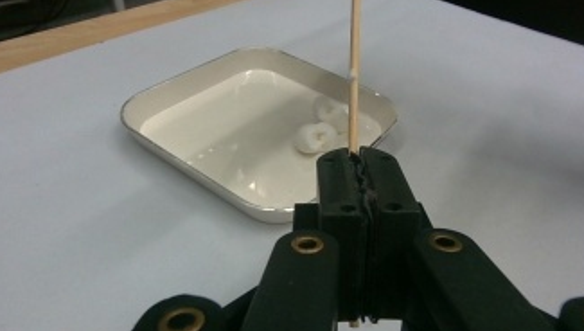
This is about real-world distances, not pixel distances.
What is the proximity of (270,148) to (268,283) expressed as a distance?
0.21 meters

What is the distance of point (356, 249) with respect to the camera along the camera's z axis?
0.252 ft

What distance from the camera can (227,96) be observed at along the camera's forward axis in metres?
0.31

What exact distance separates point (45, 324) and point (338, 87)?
23.9 cm

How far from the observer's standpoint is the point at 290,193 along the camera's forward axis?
237 millimetres

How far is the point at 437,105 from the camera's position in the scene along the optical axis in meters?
0.33

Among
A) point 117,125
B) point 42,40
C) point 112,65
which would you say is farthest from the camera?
point 42,40

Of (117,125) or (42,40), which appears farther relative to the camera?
(42,40)

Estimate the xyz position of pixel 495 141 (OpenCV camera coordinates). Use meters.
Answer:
(0.159, -0.019, 0.295)

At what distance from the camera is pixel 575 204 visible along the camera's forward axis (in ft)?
0.81

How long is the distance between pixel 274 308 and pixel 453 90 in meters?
0.34

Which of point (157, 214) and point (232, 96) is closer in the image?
point (157, 214)

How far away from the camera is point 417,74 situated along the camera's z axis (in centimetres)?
36.6

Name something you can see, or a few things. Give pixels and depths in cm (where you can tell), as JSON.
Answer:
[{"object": "thin wooden skewer", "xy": [353, 45]}, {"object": "tray", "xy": [159, 99], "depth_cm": 28.4}]

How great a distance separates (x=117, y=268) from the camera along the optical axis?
0.640ft

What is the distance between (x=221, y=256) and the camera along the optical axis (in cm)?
20.3

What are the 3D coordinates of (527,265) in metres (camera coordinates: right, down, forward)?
(0.132, 0.056, 0.210)

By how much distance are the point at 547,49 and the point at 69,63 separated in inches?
19.61
